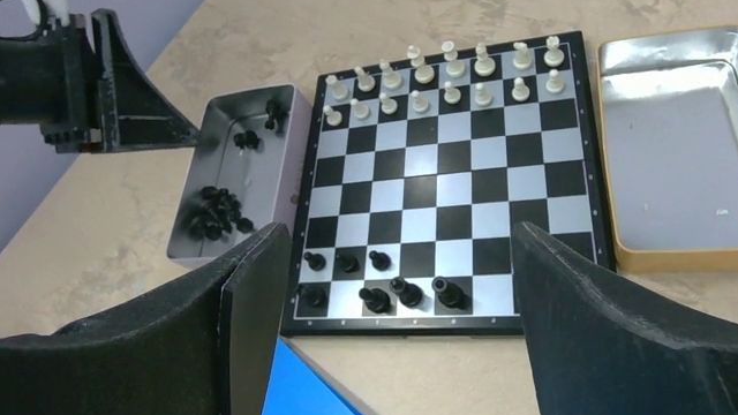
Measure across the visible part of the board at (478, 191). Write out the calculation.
True size ≈ 27.8 cm
Edge pixels: (297, 218), (601, 174)
Size in the image = sqrt((601 - 297)^2 + (218 - 174)^2) = 307 px
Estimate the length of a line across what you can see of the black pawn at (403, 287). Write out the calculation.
True size ≈ 3.1 cm
Edge pixels: (393, 277), (419, 303)
Size in the image = sqrt((419 - 393)^2 + (303 - 277)^2) = 37 px
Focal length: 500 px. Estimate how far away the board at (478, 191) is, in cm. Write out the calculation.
Distance = focal length * true size / size in the image = 500 * 27.8 / 307 = 45.3 cm
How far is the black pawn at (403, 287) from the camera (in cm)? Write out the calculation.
Distance = focal length * true size / size in the image = 500 * 3.1 / 37 = 41.9 cm
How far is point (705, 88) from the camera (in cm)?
43.0
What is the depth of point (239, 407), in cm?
10.4
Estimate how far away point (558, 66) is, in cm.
46.8
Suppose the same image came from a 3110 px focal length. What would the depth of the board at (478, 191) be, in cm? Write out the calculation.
Distance = focal length * true size / size in the image = 3110 * 27.8 / 307 = 281.6 cm
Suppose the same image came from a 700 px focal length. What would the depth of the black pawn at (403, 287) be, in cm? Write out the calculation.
Distance = focal length * true size / size in the image = 700 * 3.1 / 37 = 58.6 cm
